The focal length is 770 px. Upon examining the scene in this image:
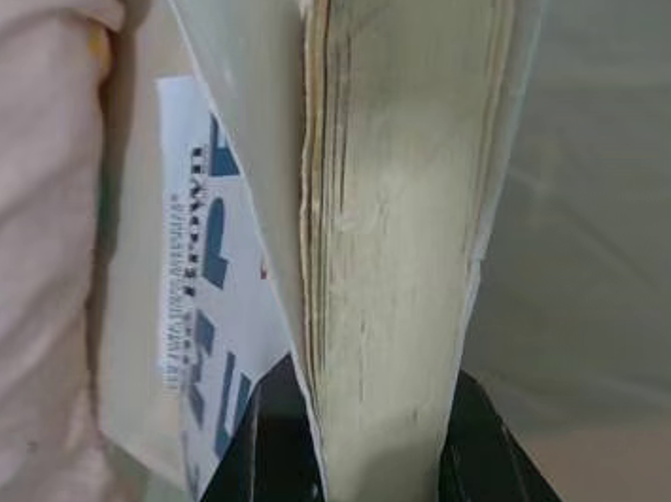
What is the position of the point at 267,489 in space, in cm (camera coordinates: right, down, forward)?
(-0.6, 2.2, 6.9)

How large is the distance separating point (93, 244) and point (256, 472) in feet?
0.876

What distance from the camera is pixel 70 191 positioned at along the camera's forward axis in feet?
0.966

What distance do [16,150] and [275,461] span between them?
22.6 cm

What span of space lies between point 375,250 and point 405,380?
13 mm

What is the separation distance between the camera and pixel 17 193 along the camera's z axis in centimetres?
26.9

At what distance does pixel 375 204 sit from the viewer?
7.1cm

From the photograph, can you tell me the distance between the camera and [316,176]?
2.81 inches

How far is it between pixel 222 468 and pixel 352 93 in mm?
38

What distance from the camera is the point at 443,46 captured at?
0.071m

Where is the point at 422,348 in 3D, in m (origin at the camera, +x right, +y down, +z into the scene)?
(0.008, 0.009, 0.072)

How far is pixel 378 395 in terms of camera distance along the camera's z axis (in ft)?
0.237

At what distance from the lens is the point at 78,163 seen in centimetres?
29.4

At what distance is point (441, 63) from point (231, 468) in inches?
1.68

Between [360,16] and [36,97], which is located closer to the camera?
[360,16]

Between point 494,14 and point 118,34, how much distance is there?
0.919ft

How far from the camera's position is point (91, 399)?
35.9 centimetres

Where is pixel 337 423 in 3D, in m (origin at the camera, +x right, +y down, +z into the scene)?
(0.000, 0.016, 0.072)

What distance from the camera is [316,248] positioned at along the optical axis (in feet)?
0.234

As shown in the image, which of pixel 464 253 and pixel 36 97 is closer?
pixel 464 253
